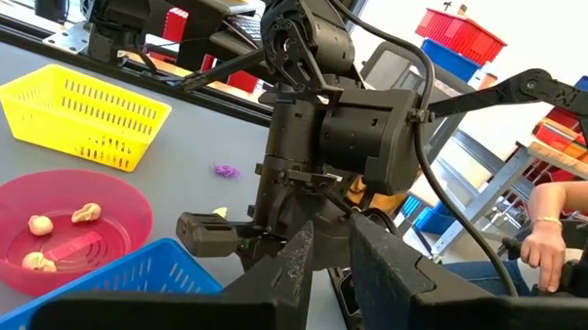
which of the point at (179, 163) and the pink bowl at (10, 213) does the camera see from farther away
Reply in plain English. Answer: The point at (179, 163).
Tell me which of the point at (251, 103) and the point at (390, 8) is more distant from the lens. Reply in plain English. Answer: The point at (390, 8) is more distant.
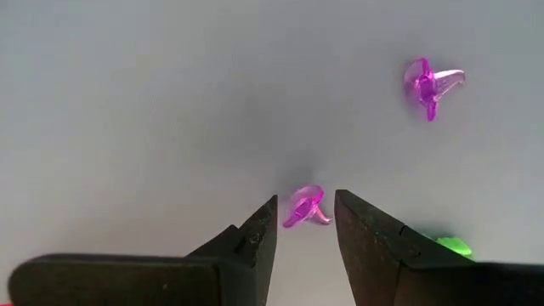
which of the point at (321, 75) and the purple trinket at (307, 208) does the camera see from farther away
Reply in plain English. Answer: The purple trinket at (307, 208).
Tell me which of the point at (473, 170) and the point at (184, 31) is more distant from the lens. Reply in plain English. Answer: The point at (473, 170) is more distant.
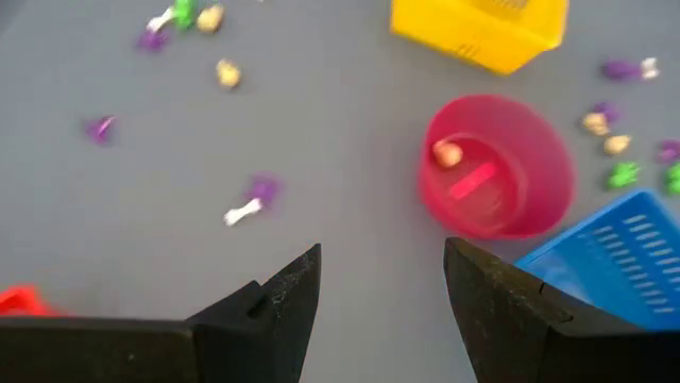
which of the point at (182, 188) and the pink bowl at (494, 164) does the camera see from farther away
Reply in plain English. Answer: The pink bowl at (494, 164).
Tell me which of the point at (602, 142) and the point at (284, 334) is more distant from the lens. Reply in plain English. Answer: The point at (602, 142) is more distant.
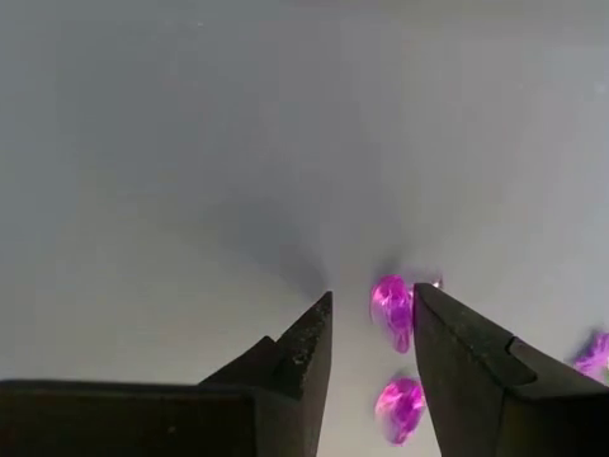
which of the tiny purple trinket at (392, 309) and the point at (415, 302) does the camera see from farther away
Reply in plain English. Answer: The tiny purple trinket at (392, 309).
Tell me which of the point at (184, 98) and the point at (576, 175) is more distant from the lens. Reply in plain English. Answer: The point at (576, 175) is more distant.
